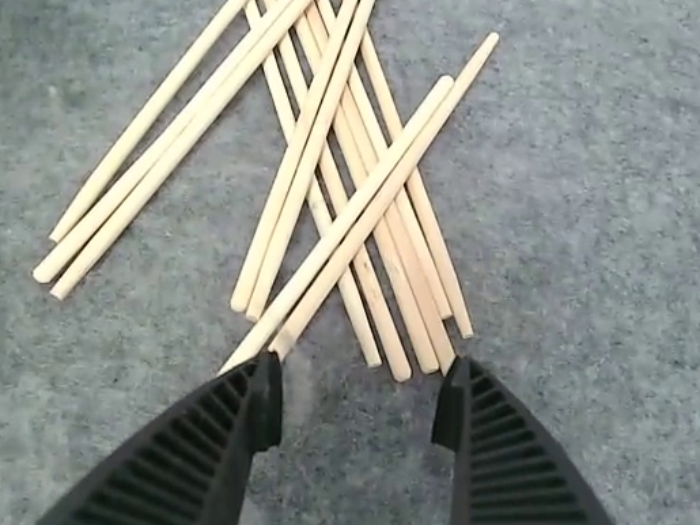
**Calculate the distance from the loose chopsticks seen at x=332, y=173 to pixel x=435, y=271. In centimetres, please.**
About 5.0 centimetres.

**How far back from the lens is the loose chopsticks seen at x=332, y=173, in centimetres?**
About 21.6 centimetres.

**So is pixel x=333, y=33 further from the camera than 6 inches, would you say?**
Yes.

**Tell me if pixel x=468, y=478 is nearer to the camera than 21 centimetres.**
Yes.

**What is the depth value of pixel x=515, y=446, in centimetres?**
About 10.4 centimetres.

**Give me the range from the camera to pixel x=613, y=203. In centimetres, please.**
About 23.3 centimetres.

